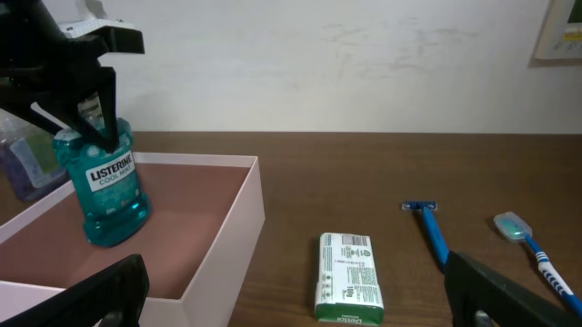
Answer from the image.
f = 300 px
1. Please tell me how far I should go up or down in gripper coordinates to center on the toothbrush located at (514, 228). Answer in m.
down 0.133 metres
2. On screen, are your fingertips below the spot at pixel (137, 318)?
no
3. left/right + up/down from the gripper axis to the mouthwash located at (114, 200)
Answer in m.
left 0.187 metres, down 0.095 metres
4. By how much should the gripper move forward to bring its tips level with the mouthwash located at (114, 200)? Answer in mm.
194 millimetres
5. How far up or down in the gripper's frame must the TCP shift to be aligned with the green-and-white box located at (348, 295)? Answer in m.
down 0.134 metres
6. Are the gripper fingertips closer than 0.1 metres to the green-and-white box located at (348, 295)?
no
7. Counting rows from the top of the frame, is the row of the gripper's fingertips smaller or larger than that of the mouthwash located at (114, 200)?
larger
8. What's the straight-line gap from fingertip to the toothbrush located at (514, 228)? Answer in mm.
347 millimetres
